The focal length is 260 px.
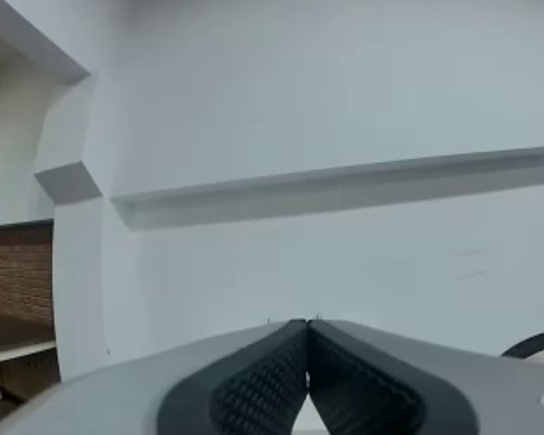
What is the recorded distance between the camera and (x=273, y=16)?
1226 mm

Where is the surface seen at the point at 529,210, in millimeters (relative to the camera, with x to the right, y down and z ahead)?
(1269, -9, 957)

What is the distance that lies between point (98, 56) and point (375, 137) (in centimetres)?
155.6

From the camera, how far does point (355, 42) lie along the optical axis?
110.2 centimetres

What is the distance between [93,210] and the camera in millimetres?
1223

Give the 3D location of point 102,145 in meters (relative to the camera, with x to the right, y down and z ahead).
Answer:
(-0.859, -0.343, 1.202)

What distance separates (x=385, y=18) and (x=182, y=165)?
4.257 ft

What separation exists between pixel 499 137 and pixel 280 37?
3.895 ft

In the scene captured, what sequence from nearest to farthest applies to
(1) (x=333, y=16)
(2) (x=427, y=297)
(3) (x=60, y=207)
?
(2) (x=427, y=297) < (1) (x=333, y=16) < (3) (x=60, y=207)

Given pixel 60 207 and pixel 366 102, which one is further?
pixel 60 207

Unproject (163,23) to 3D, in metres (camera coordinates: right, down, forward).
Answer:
(-0.725, -1.209, 1.387)

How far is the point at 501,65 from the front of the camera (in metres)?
0.930

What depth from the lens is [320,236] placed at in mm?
1166

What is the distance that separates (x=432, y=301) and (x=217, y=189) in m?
1.108

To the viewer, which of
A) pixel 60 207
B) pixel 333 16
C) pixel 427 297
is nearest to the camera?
pixel 427 297

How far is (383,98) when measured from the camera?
103.2 cm

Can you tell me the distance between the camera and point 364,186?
3.793 feet

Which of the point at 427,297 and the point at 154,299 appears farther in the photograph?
the point at 154,299

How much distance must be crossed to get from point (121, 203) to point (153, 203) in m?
0.167

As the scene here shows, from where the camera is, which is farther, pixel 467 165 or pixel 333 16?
pixel 333 16

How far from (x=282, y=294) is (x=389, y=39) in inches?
53.44

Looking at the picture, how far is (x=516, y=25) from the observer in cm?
92.9

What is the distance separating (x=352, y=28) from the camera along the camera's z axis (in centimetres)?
112.0
